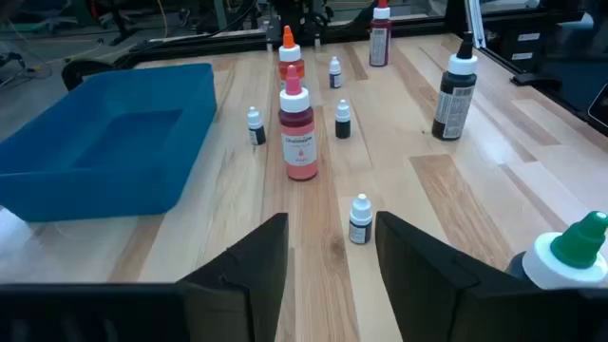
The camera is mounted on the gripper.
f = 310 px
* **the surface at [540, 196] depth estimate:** 29.6 cm
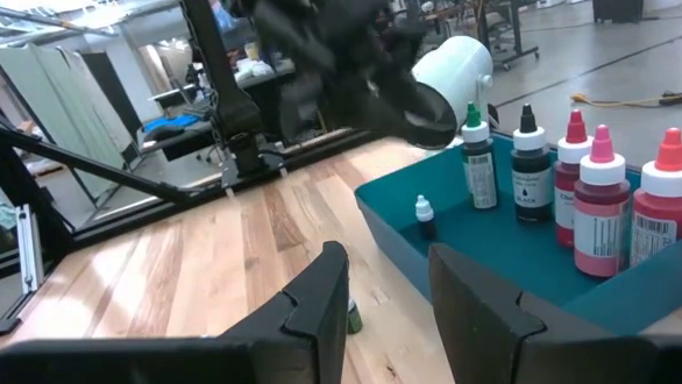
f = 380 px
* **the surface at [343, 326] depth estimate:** 9.1 cm
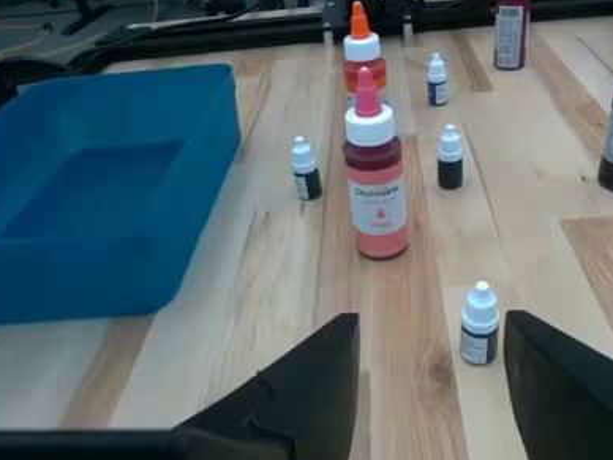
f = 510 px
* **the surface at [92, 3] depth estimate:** 496.2 cm
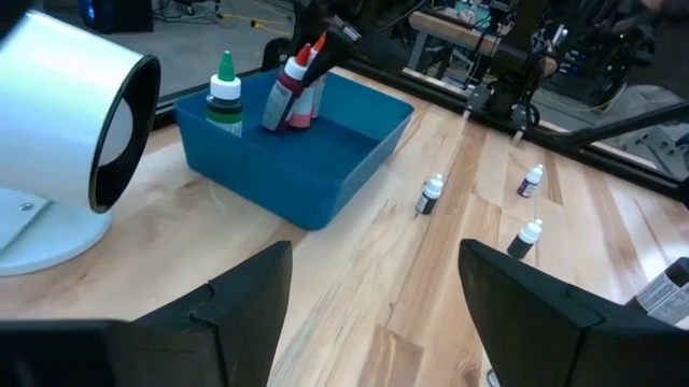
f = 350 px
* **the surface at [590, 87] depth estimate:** 350.4 cm
